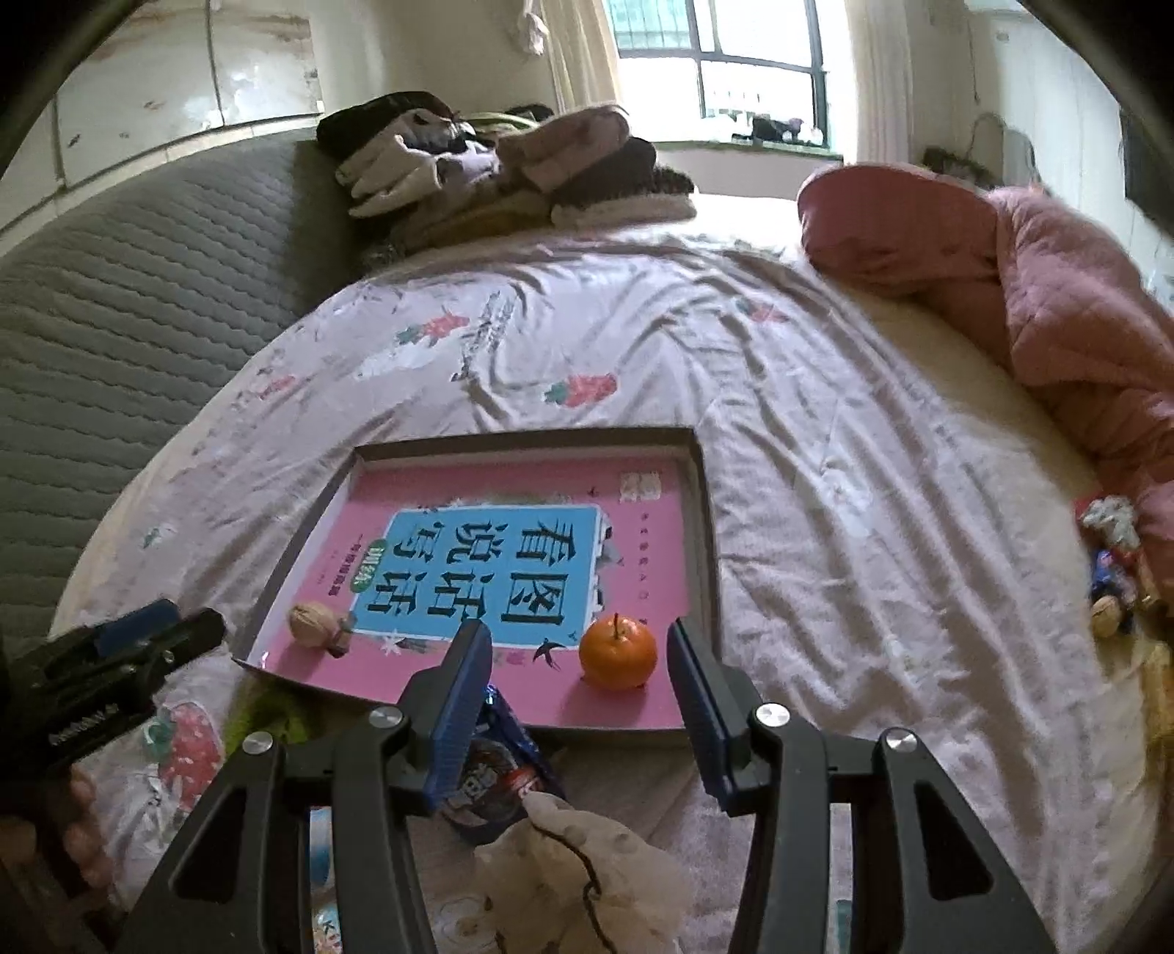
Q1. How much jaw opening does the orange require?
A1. The orange: about 3.8 centimeters.

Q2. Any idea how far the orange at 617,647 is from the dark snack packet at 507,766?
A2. I'd say 7.7 centimeters.

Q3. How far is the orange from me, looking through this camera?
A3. 20.8 centimeters.

